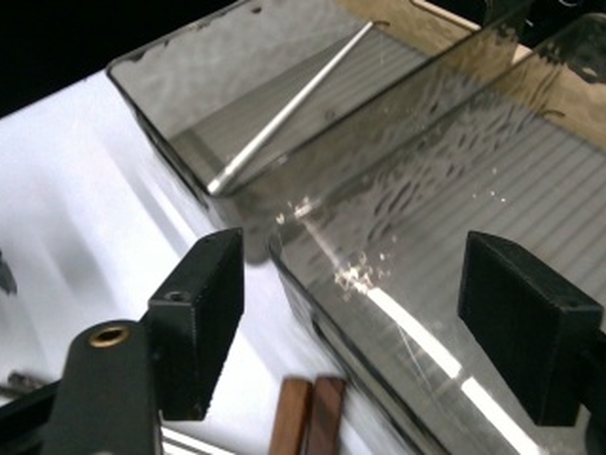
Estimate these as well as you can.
camera to pixel x=281, y=237 longer than camera to the thin metal rod at x=290, y=105?
Answer:
no
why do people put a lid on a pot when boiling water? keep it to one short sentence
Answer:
a lid traps heat so the water boils faster.
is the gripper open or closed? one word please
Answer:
open
how about pixel x=584, y=251, is it farther than 10cm from the camera
Answer:
yes
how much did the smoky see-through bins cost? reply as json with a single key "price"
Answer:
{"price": "can't tell from the photo"}
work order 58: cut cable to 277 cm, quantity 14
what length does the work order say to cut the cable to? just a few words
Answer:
277 cm
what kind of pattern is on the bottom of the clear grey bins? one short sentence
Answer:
the bottoms have a pattern of straight parallel ridges.
